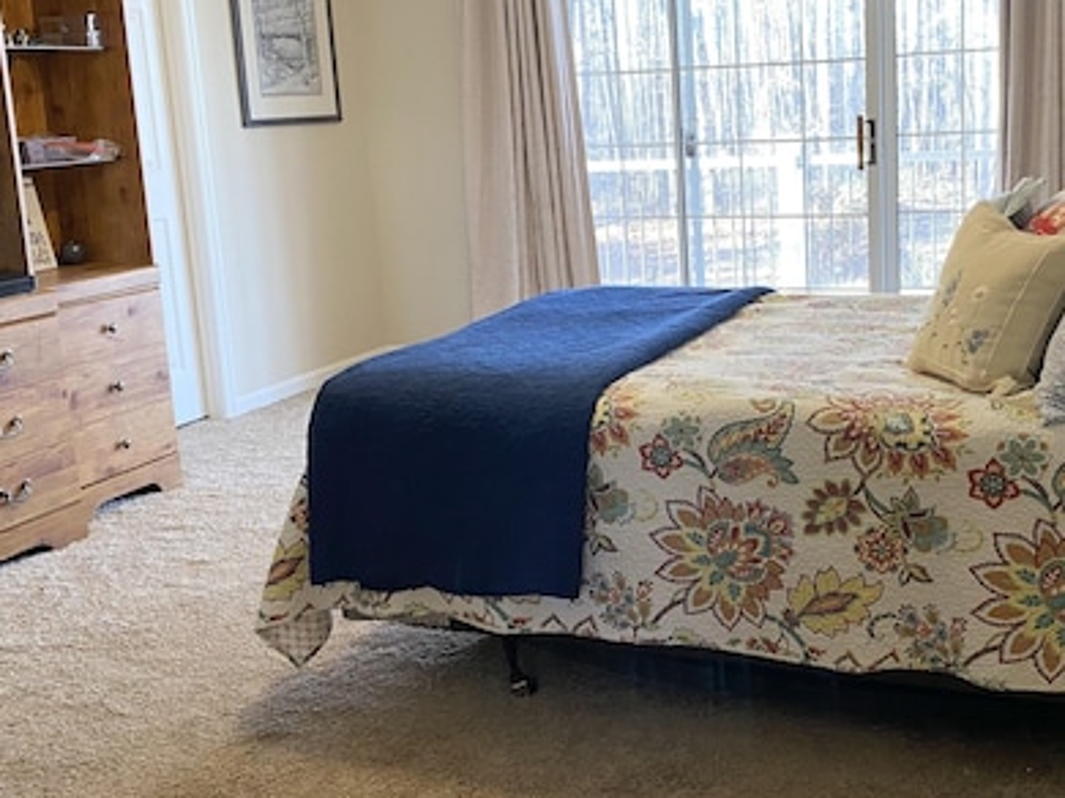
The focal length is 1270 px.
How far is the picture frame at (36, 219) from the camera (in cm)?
415.2
